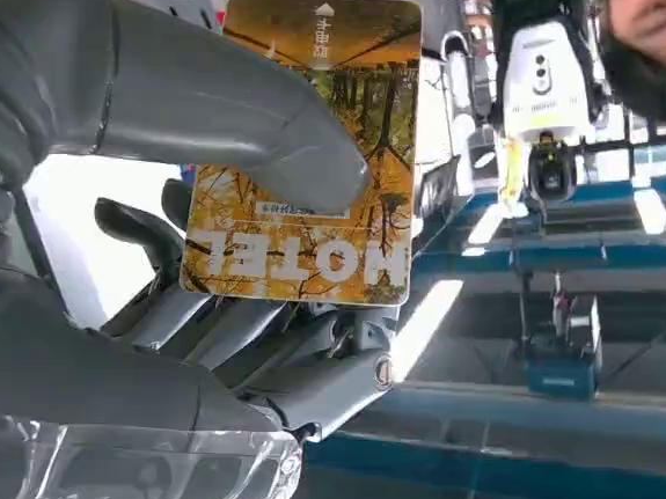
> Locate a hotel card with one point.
(389, 168)
